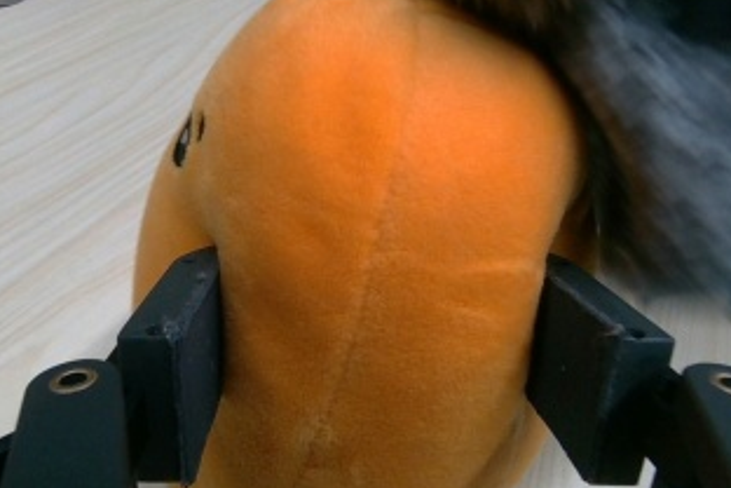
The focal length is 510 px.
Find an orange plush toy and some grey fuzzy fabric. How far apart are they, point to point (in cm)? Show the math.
Orange plush toy: at (373, 170), depth ≈ 7.4 cm
Grey fuzzy fabric: at (708, 153), depth ≈ 9.5 cm
Difference across the image ≈ 6.5 cm
Depth difference = 9.5 - 7.4 = 2.1 cm
Total distance = √(difference across the image² + depth difference²) = √(6.5² + 2.1²) = 6.8 cm
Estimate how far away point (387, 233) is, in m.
0.07
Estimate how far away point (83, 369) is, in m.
0.07
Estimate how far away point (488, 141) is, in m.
0.07
